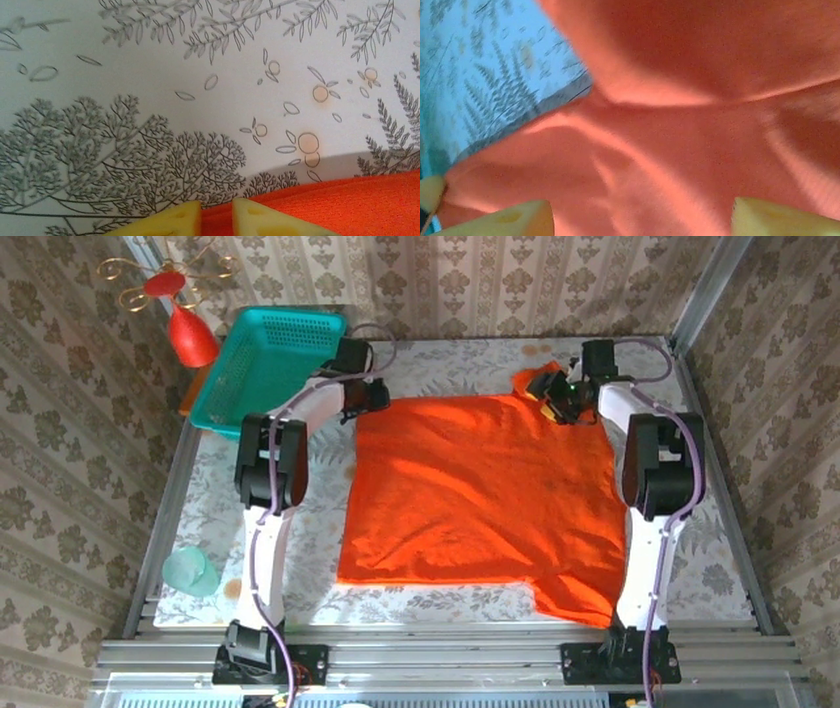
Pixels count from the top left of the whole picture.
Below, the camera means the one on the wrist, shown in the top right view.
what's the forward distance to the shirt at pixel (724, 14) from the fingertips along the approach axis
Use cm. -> 3.6 cm
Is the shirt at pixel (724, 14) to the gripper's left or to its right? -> right
